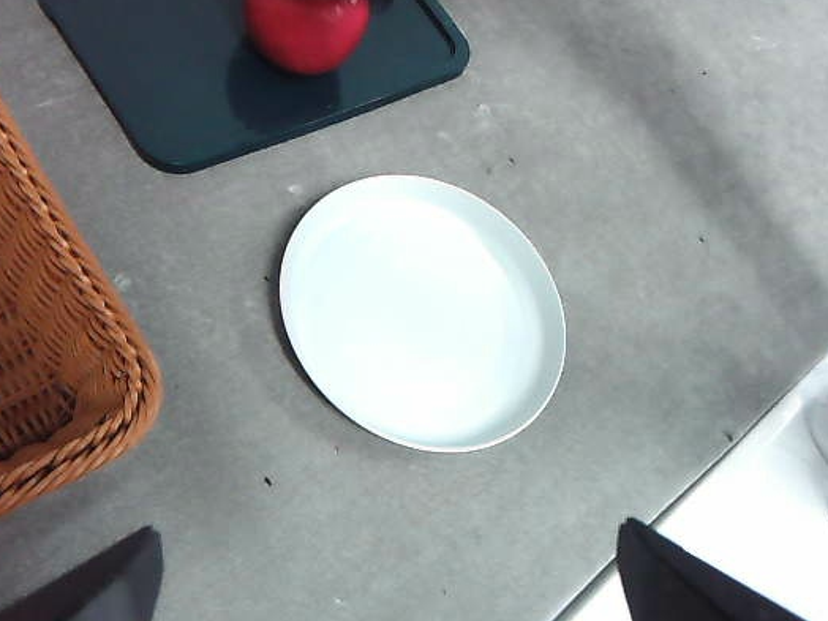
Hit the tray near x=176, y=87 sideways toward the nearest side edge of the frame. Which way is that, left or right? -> Left
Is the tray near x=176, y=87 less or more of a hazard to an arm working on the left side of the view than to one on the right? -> More
